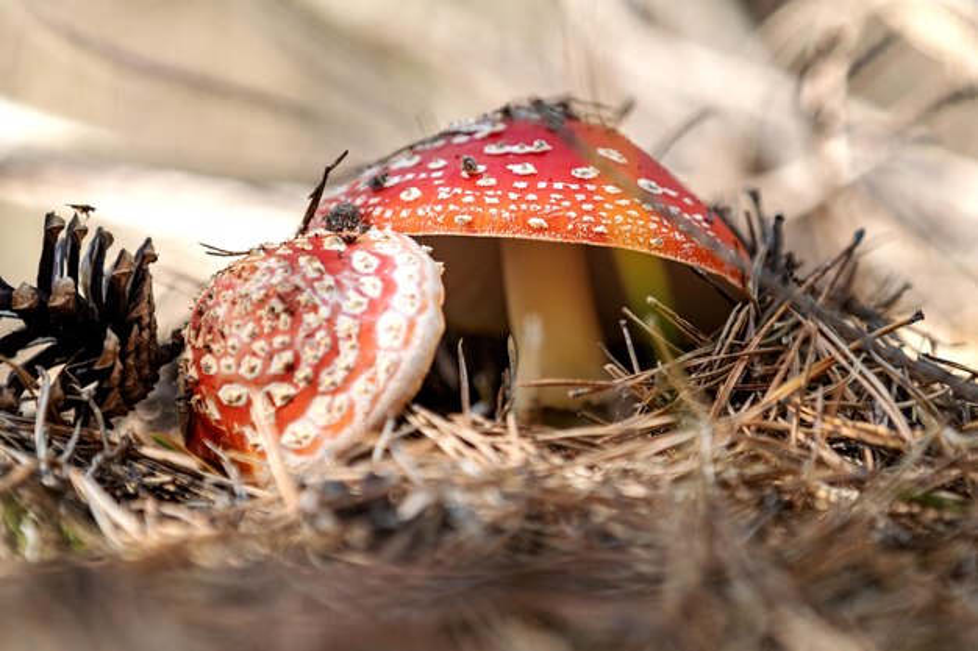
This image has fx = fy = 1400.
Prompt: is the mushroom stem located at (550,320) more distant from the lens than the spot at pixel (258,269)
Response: Yes.

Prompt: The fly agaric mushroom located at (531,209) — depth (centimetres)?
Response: Roughly 33.7 centimetres.

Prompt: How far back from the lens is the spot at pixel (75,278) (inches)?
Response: Roughly 13.5 inches.

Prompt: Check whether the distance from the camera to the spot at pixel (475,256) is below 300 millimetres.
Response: No.

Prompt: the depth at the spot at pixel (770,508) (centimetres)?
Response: Roughly 27.1 centimetres.

